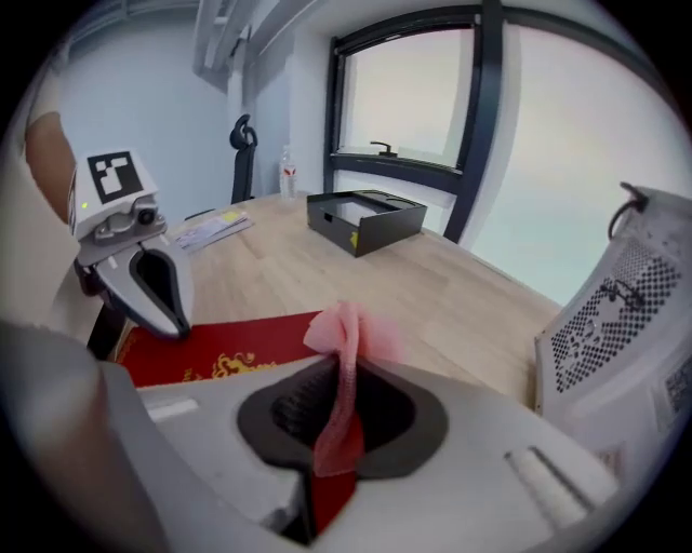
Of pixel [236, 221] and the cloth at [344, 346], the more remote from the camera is pixel [236, 221].
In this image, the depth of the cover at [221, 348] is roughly 11.7 cm.
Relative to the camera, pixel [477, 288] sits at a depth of 26.5 cm.
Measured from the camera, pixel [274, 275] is 26.4 cm away.
